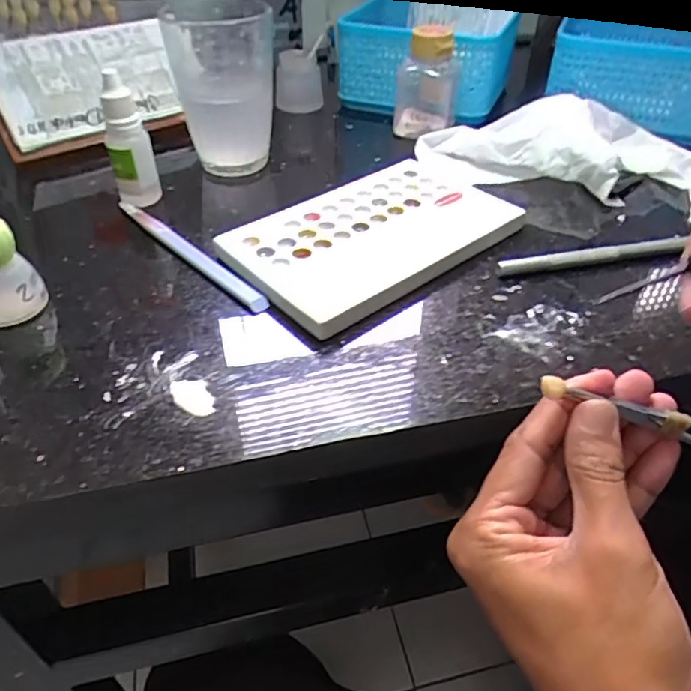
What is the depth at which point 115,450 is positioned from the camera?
0.214 meters

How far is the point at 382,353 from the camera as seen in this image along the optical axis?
0.254m

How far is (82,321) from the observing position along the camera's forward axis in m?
0.271

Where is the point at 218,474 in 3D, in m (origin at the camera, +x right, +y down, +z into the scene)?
(-0.047, 0.048, 0.211)

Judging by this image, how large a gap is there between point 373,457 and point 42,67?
395 mm

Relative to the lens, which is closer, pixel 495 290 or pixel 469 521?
pixel 469 521

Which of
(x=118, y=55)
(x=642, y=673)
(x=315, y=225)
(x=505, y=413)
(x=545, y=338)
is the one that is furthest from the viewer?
(x=118, y=55)

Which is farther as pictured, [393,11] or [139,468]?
[393,11]

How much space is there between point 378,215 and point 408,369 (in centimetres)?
11.6

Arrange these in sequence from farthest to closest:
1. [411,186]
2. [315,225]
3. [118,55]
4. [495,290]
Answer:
[118,55]
[411,186]
[315,225]
[495,290]

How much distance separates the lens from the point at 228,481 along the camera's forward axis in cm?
21.5

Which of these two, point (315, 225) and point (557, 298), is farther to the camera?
point (315, 225)

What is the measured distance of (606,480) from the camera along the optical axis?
202 mm

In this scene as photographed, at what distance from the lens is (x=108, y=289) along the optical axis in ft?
0.954

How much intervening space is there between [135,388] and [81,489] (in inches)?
1.93

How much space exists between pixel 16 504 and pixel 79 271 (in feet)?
0.472

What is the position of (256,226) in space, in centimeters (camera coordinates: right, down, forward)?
(-4.9, -6.6, 31.3)

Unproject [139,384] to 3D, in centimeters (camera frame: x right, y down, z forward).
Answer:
(-8.7, 1.6, 23.9)

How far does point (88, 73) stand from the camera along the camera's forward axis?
1.411ft

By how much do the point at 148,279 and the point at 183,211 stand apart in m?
0.071

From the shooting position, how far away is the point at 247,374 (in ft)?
0.797

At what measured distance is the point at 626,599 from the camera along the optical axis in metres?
0.180

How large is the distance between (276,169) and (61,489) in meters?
0.261
